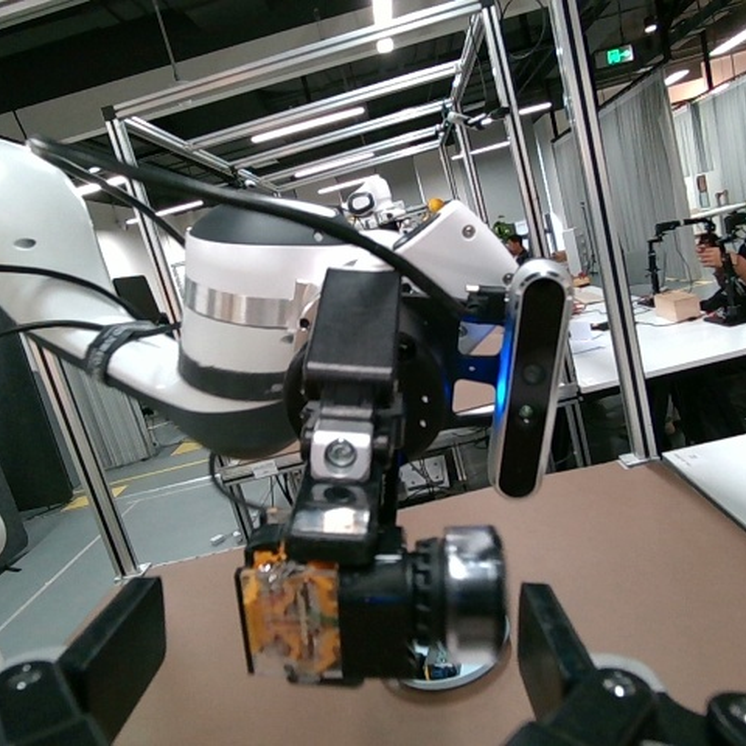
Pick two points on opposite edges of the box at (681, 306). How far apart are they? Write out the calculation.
Actual size ≈ 17.5 cm
Endpoints: (655, 306), (698, 306)
Size in the image = 698 − 655 = 43 px
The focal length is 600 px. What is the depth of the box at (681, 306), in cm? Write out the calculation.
Distance = focal length × actual size / size in the image = 600 × 17.5 / 43 = 244.2 cm
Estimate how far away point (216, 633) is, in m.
1.010
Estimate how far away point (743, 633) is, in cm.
70.9
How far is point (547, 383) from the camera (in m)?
0.262
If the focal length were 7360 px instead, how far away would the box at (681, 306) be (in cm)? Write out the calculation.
Distance = focal length × actual size / size in the image = 7360 × 17.5 / 43 = 2995.3 cm
